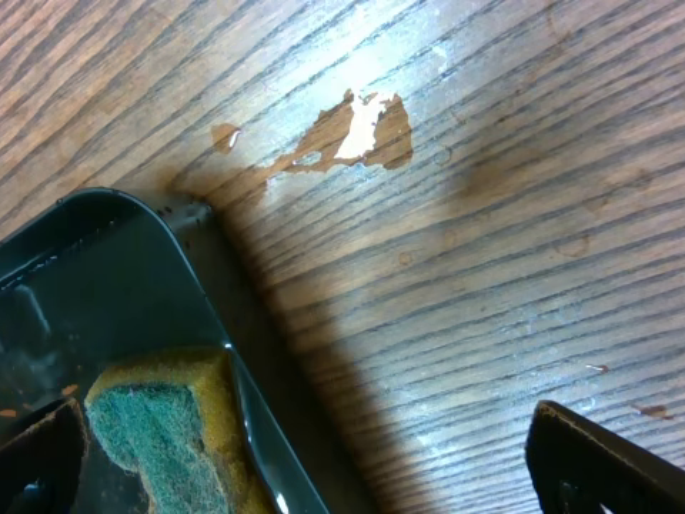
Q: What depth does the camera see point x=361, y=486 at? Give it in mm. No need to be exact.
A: About 182 millimeters.
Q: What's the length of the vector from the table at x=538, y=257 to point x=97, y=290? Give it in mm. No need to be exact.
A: Somewhere around 162 millimeters.
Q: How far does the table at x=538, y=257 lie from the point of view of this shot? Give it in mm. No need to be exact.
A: The camera is 152 millimeters from the table at x=538, y=257.
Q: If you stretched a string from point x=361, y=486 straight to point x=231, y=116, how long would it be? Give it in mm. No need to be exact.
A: Best guess: 147 millimeters.
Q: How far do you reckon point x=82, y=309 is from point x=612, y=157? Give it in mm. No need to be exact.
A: approx 196 millimeters
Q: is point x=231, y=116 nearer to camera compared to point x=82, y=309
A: yes
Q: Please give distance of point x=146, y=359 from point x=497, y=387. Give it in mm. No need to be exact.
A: roughly 132 millimeters
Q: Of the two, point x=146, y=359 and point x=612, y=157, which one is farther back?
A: Point x=146, y=359 lies farther out.
